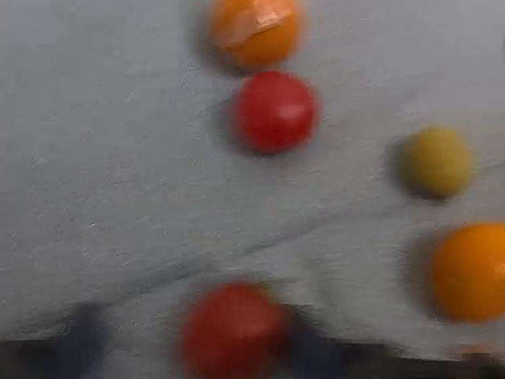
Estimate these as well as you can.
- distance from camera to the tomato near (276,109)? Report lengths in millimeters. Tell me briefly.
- Roughly 170 millimeters.
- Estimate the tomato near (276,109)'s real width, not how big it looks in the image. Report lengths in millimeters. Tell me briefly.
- Close to 30 millimeters.
